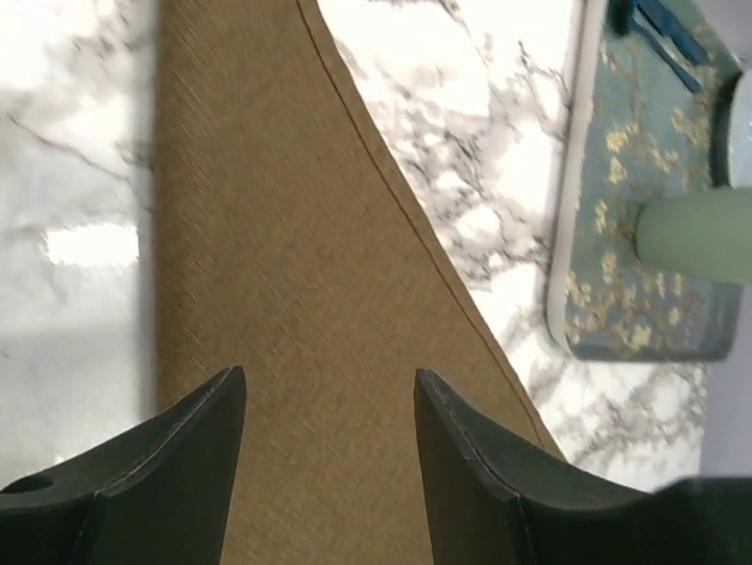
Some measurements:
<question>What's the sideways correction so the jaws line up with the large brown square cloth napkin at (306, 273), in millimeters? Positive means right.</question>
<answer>-13</answer>
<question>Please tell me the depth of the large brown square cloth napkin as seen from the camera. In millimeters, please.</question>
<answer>242</answer>
